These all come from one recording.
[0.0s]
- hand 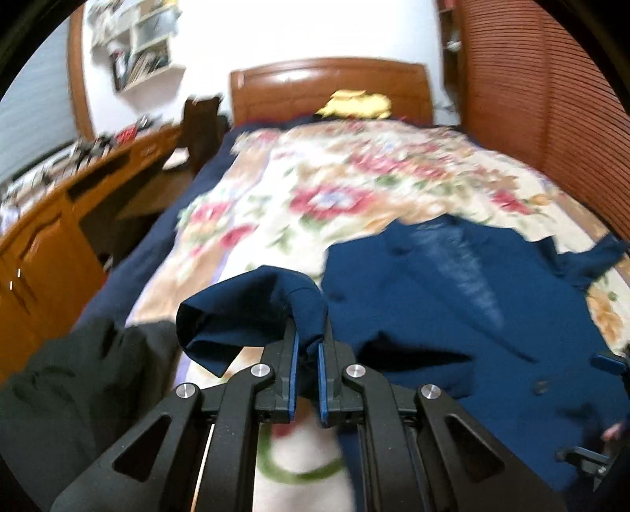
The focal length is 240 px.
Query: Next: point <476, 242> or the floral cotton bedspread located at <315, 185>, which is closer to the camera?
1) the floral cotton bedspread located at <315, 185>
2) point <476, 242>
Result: 2
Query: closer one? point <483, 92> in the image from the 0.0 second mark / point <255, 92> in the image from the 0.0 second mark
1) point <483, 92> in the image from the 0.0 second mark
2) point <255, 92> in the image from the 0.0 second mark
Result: 1
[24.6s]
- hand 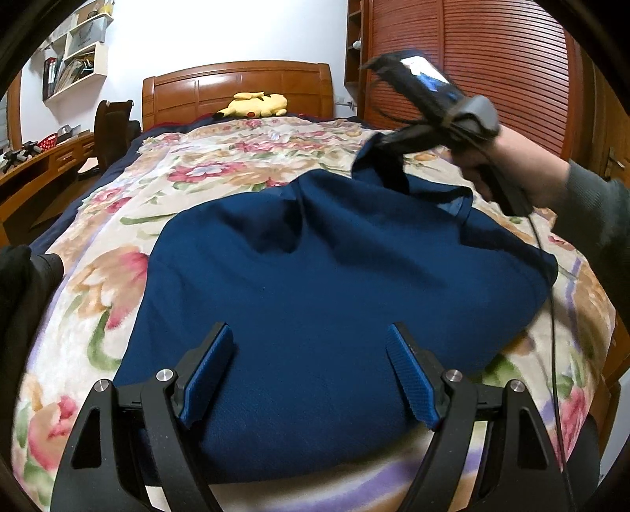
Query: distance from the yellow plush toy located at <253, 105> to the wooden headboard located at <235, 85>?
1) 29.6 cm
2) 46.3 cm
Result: 1
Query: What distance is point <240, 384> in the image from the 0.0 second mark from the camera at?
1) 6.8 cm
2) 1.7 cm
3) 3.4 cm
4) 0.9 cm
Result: 1
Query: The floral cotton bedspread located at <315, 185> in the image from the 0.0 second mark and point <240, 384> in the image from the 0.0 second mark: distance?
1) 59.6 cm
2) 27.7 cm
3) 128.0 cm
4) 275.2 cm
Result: 1
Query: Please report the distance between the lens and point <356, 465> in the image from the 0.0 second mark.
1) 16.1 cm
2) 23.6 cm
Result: 1
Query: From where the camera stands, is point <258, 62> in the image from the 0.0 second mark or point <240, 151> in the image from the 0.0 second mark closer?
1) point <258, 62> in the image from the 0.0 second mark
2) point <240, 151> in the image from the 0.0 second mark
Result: 2
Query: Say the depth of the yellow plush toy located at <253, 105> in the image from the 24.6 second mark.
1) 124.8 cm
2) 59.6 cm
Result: 1
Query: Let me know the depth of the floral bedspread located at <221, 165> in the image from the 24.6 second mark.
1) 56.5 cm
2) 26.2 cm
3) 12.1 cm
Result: 1
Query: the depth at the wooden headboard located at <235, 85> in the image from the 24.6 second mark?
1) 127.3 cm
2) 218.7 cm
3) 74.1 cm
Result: 1
